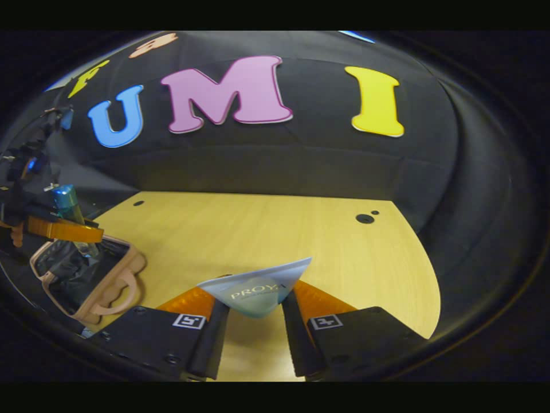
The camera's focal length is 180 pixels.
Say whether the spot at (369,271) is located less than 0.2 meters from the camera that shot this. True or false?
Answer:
False
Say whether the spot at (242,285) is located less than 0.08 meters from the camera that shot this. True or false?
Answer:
False
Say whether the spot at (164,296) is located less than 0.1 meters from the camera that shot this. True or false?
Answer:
False
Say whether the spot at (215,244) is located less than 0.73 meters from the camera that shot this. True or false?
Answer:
True
